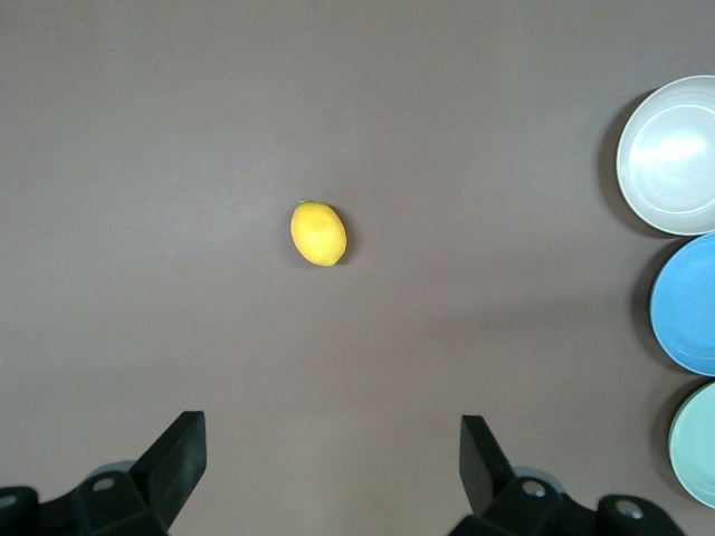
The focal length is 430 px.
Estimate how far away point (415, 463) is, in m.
0.61
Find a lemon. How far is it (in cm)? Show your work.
Pixel: (316, 226)
Edge pixels: (318, 202), (318, 264)
Apparent size = 264 − 202 = 62 px
Physical size ≈ 7.7 cm
Distance from the camera = focal length × physical size / apparent size = 430 × 7.7 / 62 = 53.4 cm
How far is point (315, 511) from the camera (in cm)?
61.9
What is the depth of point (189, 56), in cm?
56.6
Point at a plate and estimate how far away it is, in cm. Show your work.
Pixel: (666, 145)
Edge pixels: (665, 85), (665, 231)
Apparent size = 231 − 85 = 146 px
Physical size ≈ 18.4 cm
Distance from the camera = focal length × physical size / apparent size = 430 × 18.4 / 146 = 54.2 cm
